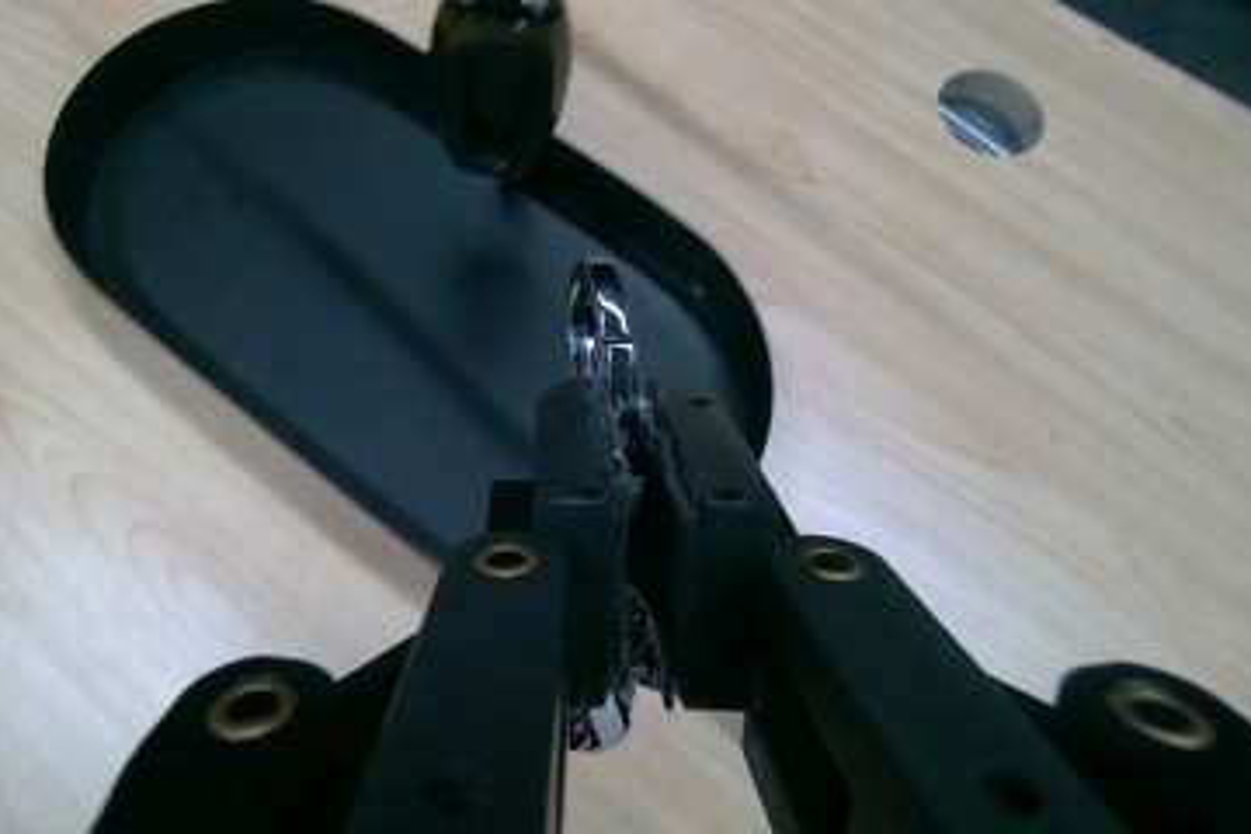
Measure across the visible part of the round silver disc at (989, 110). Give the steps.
Actual size ≈ 4.7 cm
Edge pixels: (956, 77), (1027, 148)
Apparent size = √((1027 - 956)² + (148 - 77)²) = 100 px
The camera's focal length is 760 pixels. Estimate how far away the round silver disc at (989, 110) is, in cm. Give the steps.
Distance = focal length × actual size / apparent size = 760 × 4.7 / 100 = 35.7 cm
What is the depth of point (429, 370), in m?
0.288
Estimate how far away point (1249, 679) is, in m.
0.268
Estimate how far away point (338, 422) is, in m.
0.280
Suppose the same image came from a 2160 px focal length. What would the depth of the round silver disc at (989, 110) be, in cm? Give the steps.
Distance = focal length × actual size / apparent size = 2160 × 4.7 / 100 = 101.5 cm
